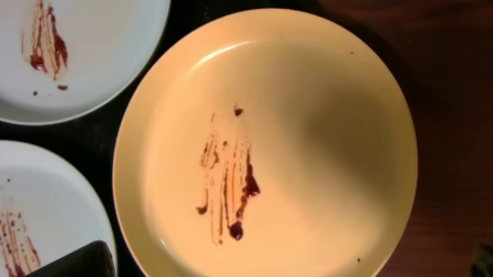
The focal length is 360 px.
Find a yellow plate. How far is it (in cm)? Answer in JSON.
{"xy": [268, 100], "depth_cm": 21.8}
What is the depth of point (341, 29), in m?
0.201
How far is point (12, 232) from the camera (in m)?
0.237
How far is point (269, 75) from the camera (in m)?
0.219
